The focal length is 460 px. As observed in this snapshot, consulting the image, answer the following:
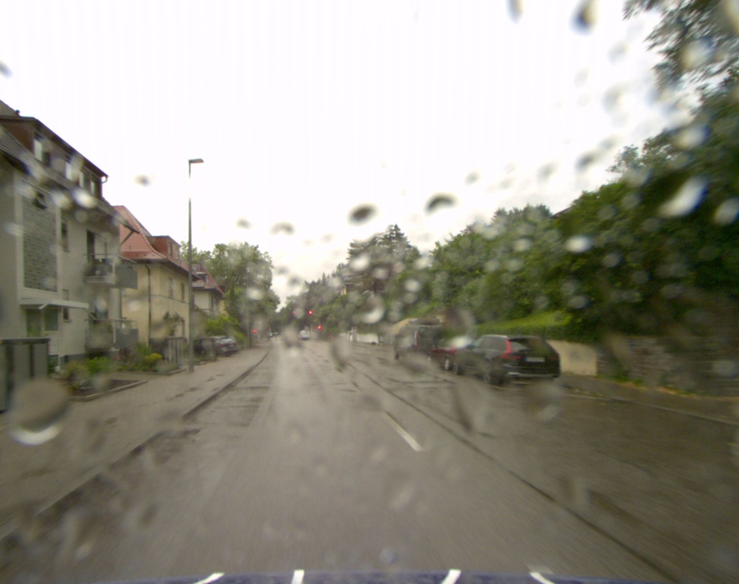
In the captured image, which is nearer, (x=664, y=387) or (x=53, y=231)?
(x=664, y=387)

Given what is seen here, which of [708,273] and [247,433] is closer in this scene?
[247,433]

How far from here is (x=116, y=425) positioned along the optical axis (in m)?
7.65

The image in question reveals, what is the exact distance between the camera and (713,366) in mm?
13381

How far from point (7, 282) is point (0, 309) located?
2.81 feet

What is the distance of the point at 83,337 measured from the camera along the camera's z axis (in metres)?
17.7

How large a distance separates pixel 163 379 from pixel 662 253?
14.8 meters

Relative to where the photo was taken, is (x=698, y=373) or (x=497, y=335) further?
(x=497, y=335)

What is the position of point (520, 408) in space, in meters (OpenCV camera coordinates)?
(3.99, 3.24, 13.11)

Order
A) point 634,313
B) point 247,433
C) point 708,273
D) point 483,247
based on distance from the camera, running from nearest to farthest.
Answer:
point 247,433
point 708,273
point 634,313
point 483,247

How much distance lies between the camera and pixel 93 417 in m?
8.31

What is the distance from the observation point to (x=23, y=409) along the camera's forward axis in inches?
313

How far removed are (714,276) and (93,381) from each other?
50.8ft

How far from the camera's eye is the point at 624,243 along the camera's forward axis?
13481 millimetres

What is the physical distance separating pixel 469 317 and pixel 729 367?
17.3 metres

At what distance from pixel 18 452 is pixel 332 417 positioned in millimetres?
5944

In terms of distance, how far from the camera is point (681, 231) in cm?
1246

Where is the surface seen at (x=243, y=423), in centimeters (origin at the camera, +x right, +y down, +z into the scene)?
(-239, 247, 816)

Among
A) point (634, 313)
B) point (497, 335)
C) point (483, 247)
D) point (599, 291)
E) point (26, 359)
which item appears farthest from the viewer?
point (483, 247)

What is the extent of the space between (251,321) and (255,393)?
123ft

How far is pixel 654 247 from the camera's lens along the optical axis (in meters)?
12.4

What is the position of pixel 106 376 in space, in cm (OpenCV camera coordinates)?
(-747, 238, 1186)

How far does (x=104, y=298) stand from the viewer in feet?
65.5
